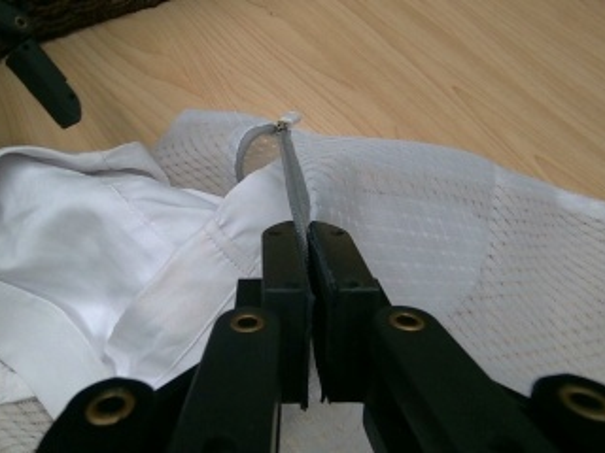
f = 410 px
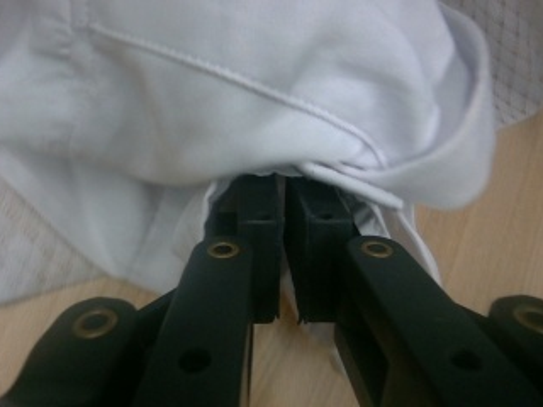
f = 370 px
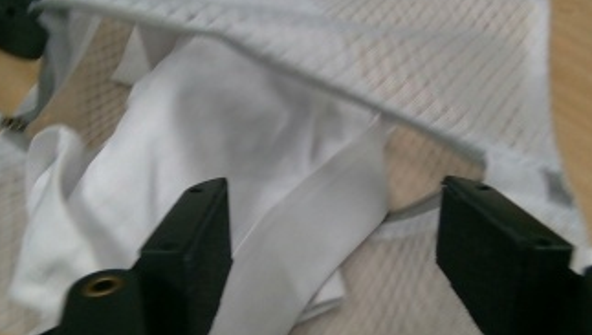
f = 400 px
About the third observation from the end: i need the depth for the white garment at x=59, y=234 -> Looks like 18.5 centimetres.
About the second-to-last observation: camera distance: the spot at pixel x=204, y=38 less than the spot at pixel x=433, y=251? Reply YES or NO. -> YES
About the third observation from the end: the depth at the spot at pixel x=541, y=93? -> The spot at pixel x=541, y=93 sits about 31.6 centimetres away.
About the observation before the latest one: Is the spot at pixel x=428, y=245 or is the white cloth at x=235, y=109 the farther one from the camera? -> The spot at pixel x=428, y=245 is deeper.
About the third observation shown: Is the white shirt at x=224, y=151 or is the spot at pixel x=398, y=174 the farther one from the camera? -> I think the spot at pixel x=398, y=174.
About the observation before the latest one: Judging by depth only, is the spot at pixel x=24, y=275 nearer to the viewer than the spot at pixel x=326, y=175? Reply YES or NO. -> NO
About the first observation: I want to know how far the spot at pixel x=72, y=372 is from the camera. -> It's roughly 18.2 centimetres from the lens.
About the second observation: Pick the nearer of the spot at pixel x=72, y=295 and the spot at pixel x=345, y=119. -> The closer one is the spot at pixel x=345, y=119.
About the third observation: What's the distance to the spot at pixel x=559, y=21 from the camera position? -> Depth: 26.6 centimetres.
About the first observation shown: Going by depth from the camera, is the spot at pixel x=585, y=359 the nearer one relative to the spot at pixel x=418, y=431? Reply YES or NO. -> NO
